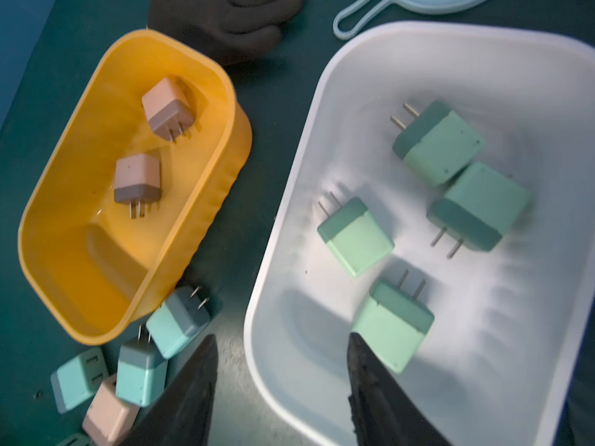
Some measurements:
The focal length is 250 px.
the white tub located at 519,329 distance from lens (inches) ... 6.6
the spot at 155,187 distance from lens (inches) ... 9.8
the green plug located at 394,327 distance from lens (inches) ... 7.3
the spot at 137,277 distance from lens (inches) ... 10.2
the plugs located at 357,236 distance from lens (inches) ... 7.5
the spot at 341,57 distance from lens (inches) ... 6.4
